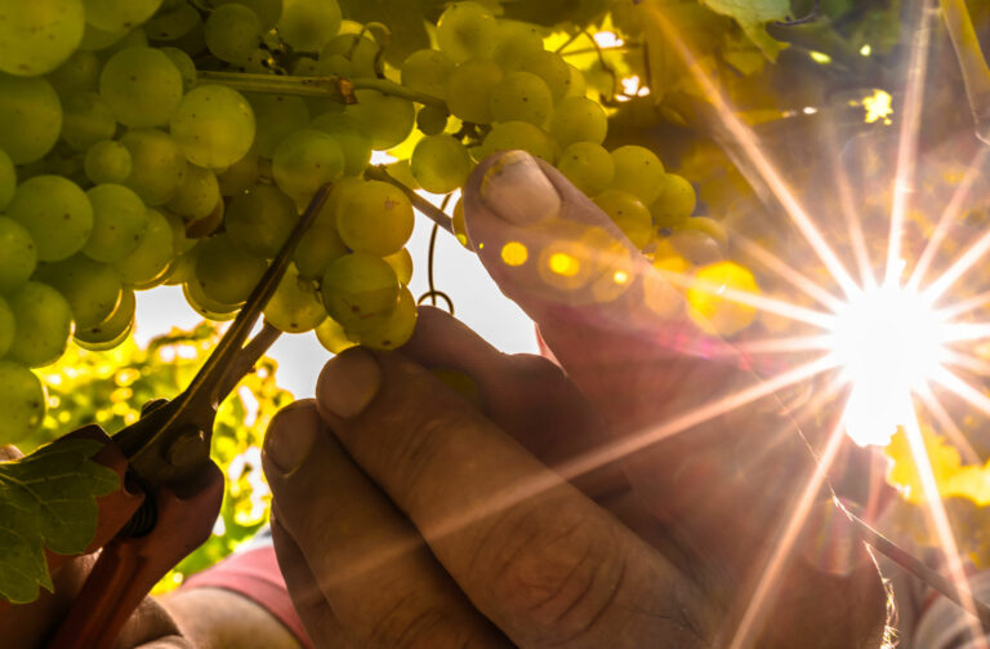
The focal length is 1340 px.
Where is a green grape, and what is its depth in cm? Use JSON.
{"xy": [84, 287], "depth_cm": 23.5}
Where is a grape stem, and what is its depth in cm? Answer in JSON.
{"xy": [315, 85], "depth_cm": 25.2}
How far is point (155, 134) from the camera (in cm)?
24.0
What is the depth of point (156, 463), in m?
0.270
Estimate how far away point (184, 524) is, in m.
0.275
